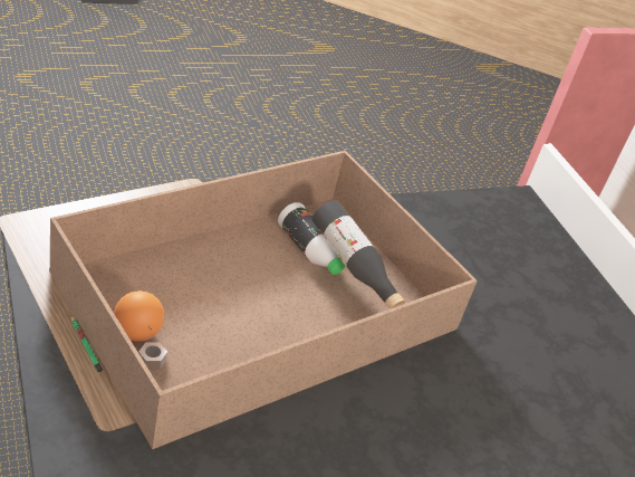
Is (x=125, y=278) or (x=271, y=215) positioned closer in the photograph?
(x=125, y=278)

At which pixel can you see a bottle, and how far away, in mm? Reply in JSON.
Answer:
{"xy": [355, 250], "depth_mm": 1560}

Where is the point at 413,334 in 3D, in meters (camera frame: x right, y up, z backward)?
(0.163, -0.163, -1.530)

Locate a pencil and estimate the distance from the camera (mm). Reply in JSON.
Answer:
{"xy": [86, 345], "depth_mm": 1405}

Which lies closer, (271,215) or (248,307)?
(248,307)

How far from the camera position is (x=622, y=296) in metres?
1.77

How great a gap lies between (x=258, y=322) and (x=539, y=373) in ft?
1.64

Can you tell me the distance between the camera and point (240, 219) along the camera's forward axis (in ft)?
5.60

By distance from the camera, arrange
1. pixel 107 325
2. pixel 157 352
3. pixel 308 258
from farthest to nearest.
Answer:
pixel 308 258, pixel 157 352, pixel 107 325

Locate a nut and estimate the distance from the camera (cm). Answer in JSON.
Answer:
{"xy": [155, 351], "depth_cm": 141.9}

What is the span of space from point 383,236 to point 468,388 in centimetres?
35.2

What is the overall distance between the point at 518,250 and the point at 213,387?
31.64 inches

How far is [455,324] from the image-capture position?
1598 millimetres

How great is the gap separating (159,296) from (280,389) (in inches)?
11.16

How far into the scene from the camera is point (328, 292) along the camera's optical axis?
1616 millimetres

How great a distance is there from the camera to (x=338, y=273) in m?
1.64

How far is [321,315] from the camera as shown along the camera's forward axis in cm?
156.7

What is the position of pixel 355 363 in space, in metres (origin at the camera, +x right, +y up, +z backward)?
(0.062, -0.206, -1.478)

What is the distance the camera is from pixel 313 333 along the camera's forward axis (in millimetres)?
1529

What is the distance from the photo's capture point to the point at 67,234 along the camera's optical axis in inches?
58.28
